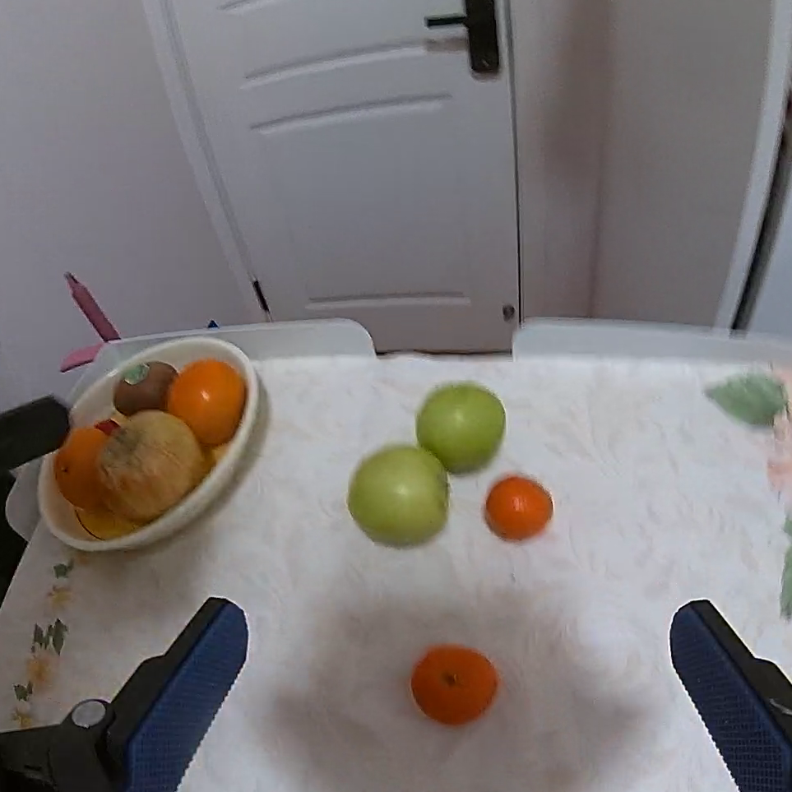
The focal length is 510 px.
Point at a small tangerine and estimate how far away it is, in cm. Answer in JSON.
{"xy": [517, 508], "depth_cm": 25.6}
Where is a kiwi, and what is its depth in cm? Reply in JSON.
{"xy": [143, 386], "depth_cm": 32.9}
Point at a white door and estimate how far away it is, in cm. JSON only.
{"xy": [363, 107], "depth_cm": 89.4}
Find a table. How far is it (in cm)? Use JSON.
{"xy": [618, 724], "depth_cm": 20.5}
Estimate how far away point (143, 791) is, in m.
0.055
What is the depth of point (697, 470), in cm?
28.8
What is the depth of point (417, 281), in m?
1.285
